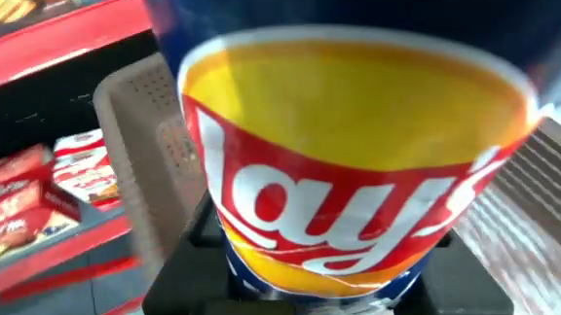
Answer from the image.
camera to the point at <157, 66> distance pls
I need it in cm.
40 centimeters
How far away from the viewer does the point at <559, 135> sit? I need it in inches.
10 inches
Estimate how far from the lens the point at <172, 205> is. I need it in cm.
33 centimeters
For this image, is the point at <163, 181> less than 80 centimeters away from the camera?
yep
